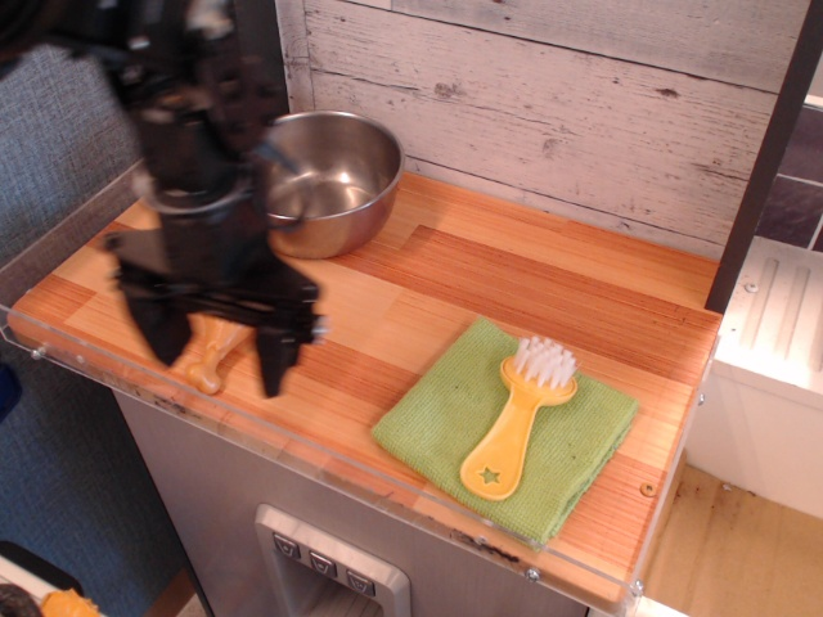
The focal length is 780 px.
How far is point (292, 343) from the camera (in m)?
0.347
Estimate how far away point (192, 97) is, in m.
0.284
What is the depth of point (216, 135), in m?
0.289
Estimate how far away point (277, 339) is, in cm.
33.6
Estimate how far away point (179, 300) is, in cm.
35.5
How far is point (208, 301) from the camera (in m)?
0.349
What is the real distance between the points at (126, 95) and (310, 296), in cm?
10.4
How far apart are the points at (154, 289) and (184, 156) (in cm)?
8.8
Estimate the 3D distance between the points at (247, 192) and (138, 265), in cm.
6.7
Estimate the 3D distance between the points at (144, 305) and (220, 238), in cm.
6.3
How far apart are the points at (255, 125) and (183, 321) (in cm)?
12.7
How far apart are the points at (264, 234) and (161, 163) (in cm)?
6.9
